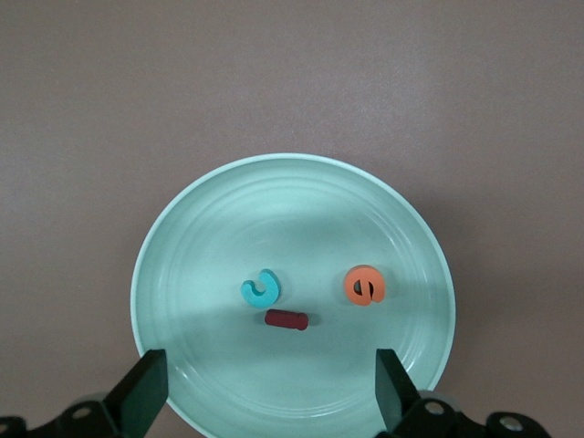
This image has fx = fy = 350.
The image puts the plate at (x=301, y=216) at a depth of 8.9 inches.
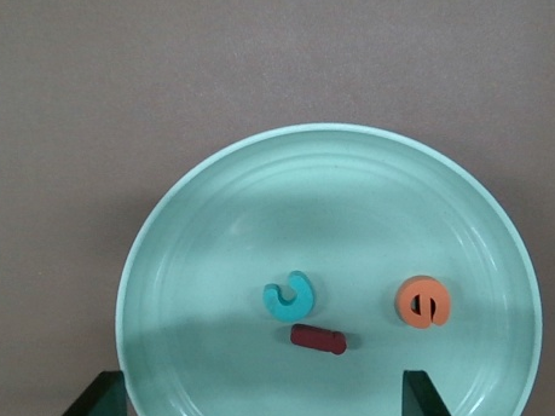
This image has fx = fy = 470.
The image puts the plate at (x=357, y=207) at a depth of 9.1 inches.
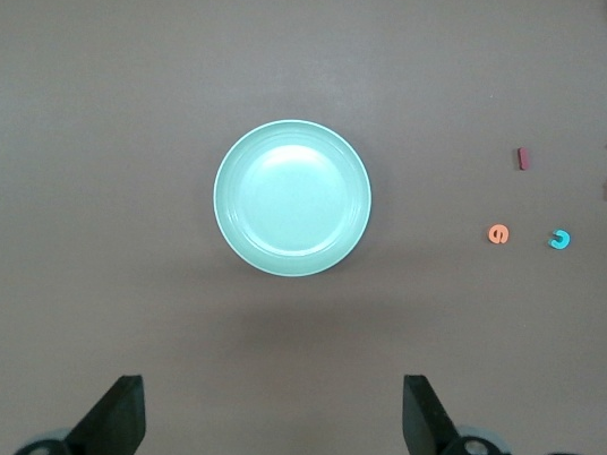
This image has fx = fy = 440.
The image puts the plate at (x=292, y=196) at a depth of 22.6 inches.
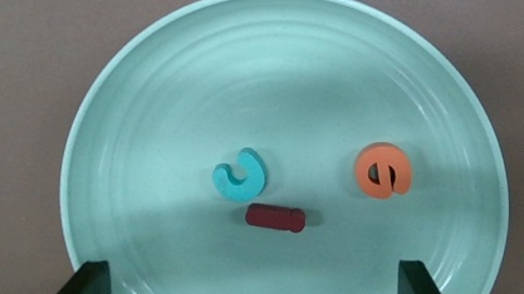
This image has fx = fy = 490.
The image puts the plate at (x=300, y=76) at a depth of 8.9 inches.
